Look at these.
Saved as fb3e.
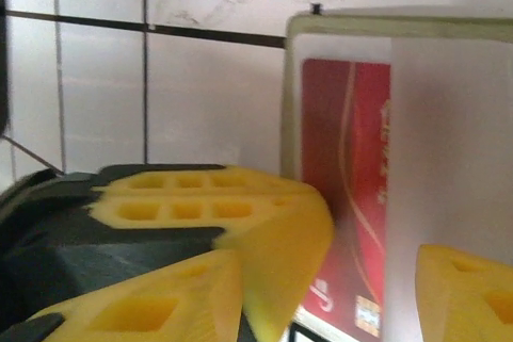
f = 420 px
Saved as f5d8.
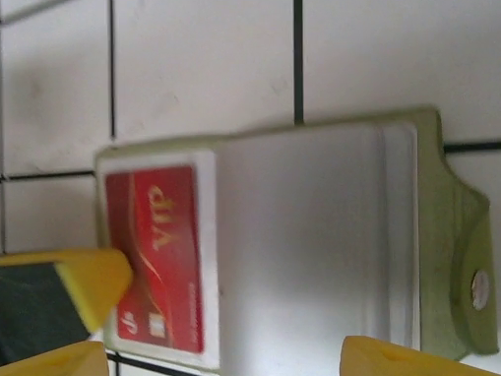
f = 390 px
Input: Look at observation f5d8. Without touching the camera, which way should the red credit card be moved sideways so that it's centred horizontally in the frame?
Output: Right.
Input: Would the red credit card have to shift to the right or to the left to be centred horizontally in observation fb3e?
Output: Left.
